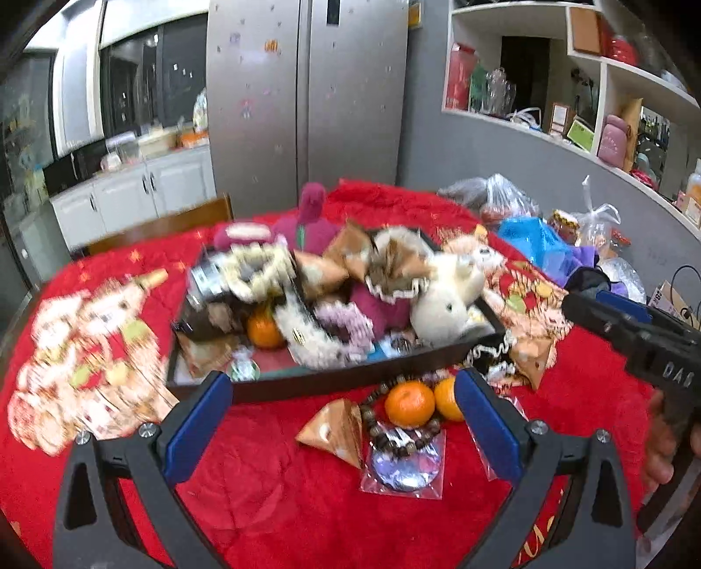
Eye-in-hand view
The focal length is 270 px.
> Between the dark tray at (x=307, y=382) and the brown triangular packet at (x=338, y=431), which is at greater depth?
The dark tray is further away.
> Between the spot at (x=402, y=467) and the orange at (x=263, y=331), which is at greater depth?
The orange at (x=263, y=331) is further away.
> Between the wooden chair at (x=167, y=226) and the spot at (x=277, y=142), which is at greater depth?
The spot at (x=277, y=142) is further away.
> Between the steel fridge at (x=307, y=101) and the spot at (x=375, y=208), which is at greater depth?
The steel fridge at (x=307, y=101) is further away.
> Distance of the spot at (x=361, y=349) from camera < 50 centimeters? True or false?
True
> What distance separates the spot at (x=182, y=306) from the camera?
I'd say 23.7 centimeters.
